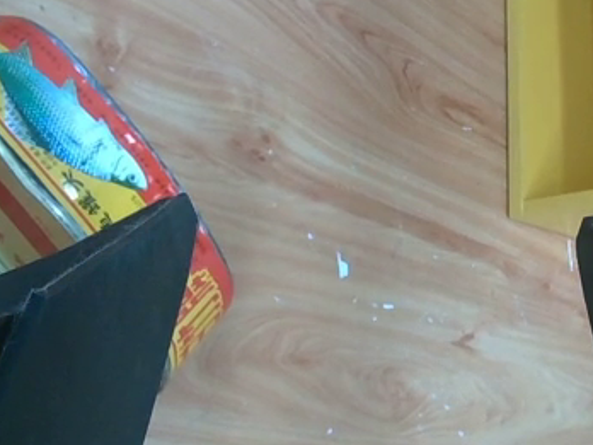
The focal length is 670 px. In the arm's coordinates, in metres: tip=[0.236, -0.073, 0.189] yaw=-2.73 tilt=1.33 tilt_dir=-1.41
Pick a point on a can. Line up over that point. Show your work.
Can: at (19, 150)
Where the gripper would land: (72, 289)
Gap right in the image ≈ -0.048 m
Gap up in the image ≈ 0.032 m
Image right, in the arm's axes = (cos(yaw), sin(yaw)) = (cos(-2.73), sin(-2.73)) = (-0.916, -0.400)
Image up, in the arm's axes = (-sin(yaw), cos(yaw)) = (0.400, -0.916)
Move = gap right · image right + gap up · image up = -0.048 · (-0.916, -0.400) + 0.032 · (0.400, -0.916) = (0.057, -0.010) m
Target = tip + move = (0.236, -0.073) + (0.057, -0.010) = (0.293, -0.083) m
Distance to move = √(0.057² + (-0.010)²) = 0.058 m
Lined up to begin with (within 0.02 m)? 0.058 ≥ 0.02, so no
